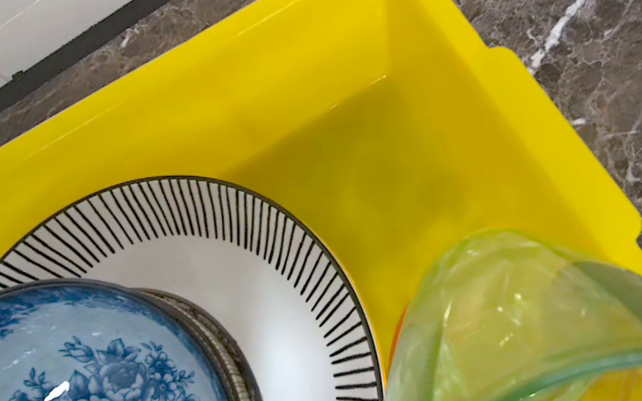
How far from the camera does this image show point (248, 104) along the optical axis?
0.264 m

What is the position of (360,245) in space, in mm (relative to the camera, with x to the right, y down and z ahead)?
(24, 23, 281)

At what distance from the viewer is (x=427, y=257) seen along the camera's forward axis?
0.892 ft

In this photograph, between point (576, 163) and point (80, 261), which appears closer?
point (576, 163)

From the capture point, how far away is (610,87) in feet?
0.921

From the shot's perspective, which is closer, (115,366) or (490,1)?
(115,366)

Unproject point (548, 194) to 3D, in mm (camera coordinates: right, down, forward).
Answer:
(89, -2, 184)

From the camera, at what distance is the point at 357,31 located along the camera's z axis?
0.255 m

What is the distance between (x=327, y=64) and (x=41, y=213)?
0.507 feet

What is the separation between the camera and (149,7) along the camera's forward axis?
0.382m

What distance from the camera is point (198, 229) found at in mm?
258

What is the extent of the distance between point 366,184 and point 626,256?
0.150m

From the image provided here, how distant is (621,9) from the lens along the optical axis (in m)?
0.292

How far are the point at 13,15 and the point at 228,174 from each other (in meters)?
0.194

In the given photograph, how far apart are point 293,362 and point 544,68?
0.713 feet

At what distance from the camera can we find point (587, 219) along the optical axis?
17.2 cm

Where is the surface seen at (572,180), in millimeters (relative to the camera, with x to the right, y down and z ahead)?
(95, -7, 177)

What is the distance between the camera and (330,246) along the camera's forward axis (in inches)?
11.16

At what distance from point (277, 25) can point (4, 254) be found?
6.37 inches

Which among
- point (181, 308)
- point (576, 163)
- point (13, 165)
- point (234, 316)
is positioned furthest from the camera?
point (234, 316)

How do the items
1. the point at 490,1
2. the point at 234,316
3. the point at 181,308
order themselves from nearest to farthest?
the point at 181,308 → the point at 234,316 → the point at 490,1

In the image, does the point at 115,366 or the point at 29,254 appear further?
the point at 29,254

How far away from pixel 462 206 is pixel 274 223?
10.9 cm
